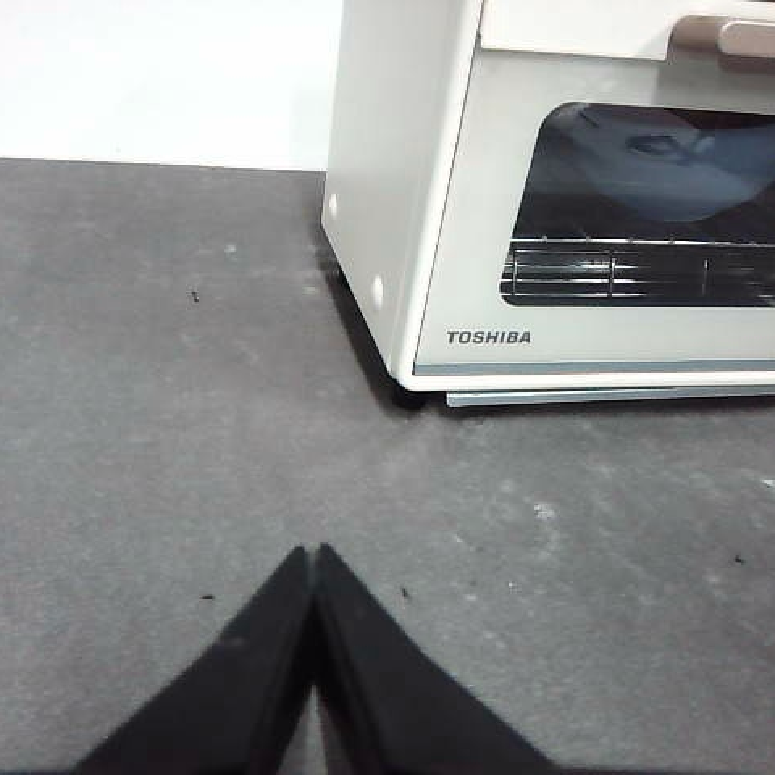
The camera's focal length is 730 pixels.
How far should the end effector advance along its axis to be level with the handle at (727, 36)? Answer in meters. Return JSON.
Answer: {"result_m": 0.173}
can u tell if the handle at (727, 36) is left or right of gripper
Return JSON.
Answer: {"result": "right"}
